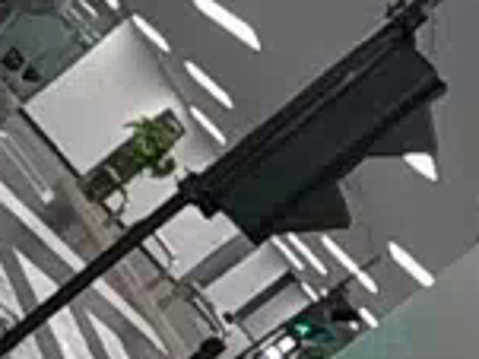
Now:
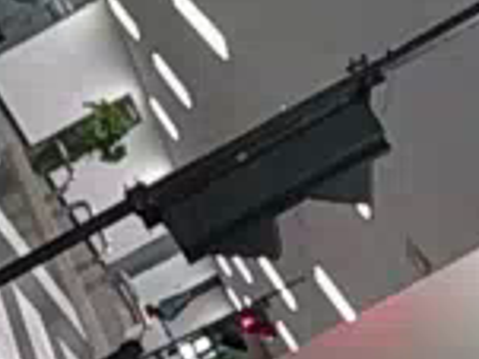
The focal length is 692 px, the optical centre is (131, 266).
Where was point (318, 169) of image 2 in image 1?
[371, 126]
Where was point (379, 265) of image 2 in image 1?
[454, 225]
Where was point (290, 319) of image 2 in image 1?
[371, 302]
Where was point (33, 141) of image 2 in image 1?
[83, 171]
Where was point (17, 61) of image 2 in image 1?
[55, 97]
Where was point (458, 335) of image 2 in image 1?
out of view
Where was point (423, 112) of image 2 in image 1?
[474, 56]
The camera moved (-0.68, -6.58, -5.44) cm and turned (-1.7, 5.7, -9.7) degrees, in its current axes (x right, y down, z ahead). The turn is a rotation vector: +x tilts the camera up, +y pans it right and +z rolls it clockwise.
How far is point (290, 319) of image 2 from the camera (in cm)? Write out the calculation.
In image 1: (371, 302)
Lens distortion: small
With the camera's turn undone = (371, 302) rotated by (1.7, -5.7, 9.7) degrees = (289, 314)
Parallax in y = 314 - 319 = -5 px, too small to triangulate
Depth ~ 916.2 cm
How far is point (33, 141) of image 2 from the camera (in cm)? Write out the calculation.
In image 1: (83, 171)
Lens distortion: small
With the camera's turn undone = (83, 171) rotated by (1.7, -5.7, 9.7) degrees = (32, 136)
Parallax in y = 136 - 141 = -5 px, too small to triangulate
Depth ~ 866.1 cm
